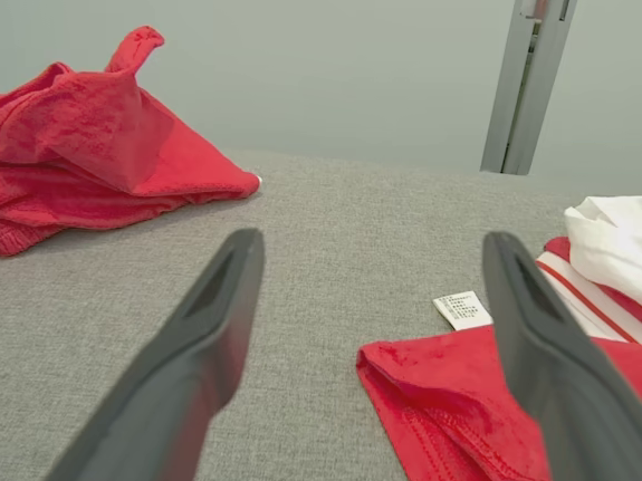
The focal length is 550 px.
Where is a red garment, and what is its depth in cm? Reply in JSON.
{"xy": [55, 153], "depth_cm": 31.0}
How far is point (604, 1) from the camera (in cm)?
70.0
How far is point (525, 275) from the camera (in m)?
0.093
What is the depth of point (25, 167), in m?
0.320
